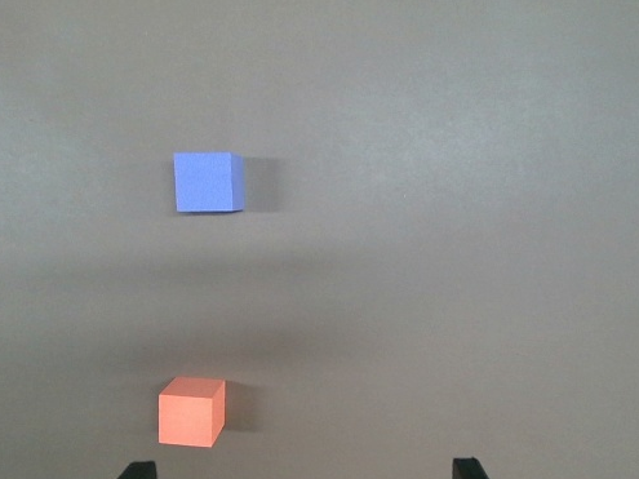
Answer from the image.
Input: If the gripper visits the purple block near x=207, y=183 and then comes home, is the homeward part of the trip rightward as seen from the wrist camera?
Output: yes
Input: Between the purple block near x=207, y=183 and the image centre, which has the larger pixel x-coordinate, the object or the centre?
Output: the centre
